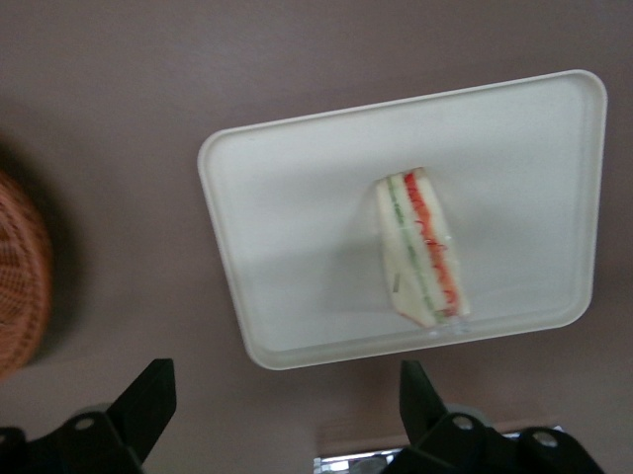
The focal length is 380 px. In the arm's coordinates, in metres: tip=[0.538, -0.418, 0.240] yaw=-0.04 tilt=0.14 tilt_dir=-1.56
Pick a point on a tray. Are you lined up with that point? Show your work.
Tray: pixel (287, 227)
Where the gripper would land: (303, 223)
Offset right in the image ≈ -0.017 m
Offset up in the image ≈ -0.004 m
Image right, in the arm's axes = (cos(yaw), sin(yaw)) = (cos(-0.04), sin(-0.04)) = (0.999, -0.040)
Image up, in the arm's axes = (-sin(yaw), cos(yaw)) = (0.040, 0.999)
Move = offset right · image right + offset up · image up = -0.017 · (0.999, -0.040) + (-0.004) · (0.040, 0.999) = (-0.017, -0.003) m
Goal = tip + move = (0.538, -0.418) + (-0.017, -0.003) = (0.521, -0.421) m
Distance to move = √((-0.017)² + (-0.003)²) = 0.017 m
Lined up (within 0.02 m)? 0.017 < 0.02, so yes
